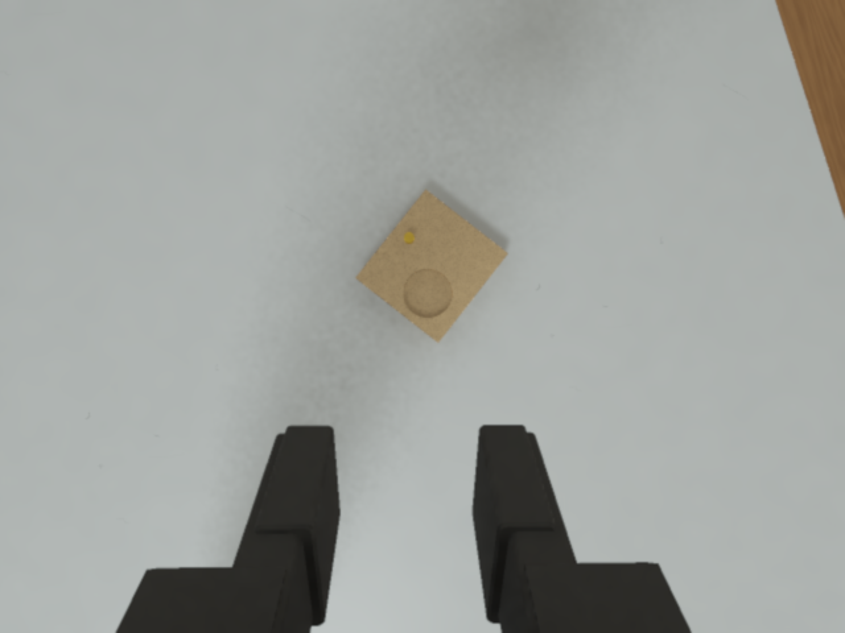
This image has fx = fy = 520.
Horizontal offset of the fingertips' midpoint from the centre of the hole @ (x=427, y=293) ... 0.060 meters
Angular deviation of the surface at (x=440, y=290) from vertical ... 90 degrees
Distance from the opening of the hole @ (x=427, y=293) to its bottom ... 0.005 meters
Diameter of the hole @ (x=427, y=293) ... 0.036 meters
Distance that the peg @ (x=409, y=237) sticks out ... 0.007 meters
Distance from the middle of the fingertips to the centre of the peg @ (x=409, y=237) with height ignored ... 0.099 meters
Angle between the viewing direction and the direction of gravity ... 2 degrees
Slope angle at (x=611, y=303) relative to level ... 0 degrees
